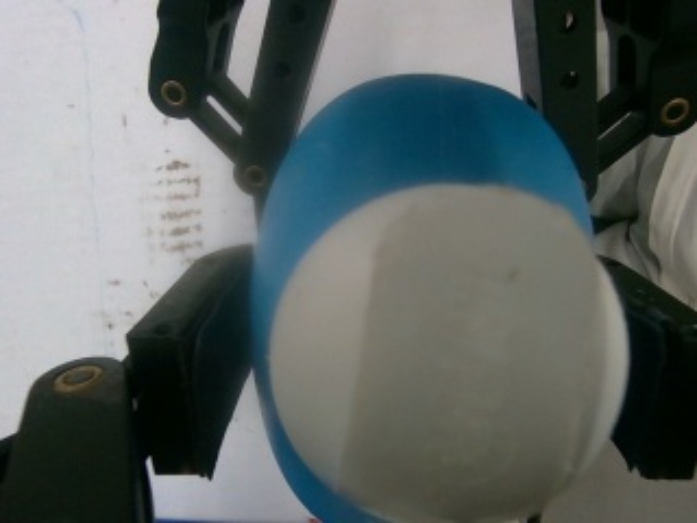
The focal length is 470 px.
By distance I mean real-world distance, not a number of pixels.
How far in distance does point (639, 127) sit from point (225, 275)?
0.288 feet

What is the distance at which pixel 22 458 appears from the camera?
0.07 metres

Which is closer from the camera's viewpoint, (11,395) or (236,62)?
(236,62)

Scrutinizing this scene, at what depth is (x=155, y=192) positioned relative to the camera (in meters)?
0.33

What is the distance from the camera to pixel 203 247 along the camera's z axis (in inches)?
12.90

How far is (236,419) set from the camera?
0.34m

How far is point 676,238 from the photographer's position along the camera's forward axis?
38.8 centimetres

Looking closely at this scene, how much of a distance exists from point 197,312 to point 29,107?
32.3 centimetres

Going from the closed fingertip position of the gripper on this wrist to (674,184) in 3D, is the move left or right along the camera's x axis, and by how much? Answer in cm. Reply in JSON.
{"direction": "right", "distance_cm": 25.7}

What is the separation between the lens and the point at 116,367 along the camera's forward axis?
0.09m

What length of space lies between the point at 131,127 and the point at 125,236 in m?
0.07

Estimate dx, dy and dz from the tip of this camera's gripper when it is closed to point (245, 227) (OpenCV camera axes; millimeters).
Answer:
(-83, -30, 212)

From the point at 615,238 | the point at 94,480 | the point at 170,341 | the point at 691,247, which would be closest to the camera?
the point at 94,480

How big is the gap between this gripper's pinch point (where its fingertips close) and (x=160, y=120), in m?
0.27

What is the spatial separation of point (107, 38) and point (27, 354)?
0.23m

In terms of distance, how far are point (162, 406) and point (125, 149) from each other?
0.934ft

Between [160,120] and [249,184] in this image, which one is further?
[160,120]

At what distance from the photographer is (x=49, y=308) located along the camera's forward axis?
1.117ft

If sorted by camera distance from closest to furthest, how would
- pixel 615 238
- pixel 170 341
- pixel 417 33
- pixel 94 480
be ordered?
pixel 94 480, pixel 170 341, pixel 417 33, pixel 615 238

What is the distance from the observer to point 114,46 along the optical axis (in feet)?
1.04

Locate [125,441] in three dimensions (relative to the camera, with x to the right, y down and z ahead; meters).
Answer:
(-0.033, 0.026, 0.069)

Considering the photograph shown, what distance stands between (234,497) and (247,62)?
30.7 cm

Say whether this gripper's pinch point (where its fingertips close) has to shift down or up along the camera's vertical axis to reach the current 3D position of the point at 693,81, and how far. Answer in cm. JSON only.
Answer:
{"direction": "up", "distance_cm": 3.4}

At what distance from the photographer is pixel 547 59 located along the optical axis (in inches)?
2.76

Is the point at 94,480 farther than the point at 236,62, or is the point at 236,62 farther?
the point at 236,62

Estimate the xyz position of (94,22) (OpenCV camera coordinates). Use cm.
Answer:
(-17.1, -16.1, 31.7)

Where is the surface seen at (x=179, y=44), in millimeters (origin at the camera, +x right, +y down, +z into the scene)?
(-27, -34, 74)
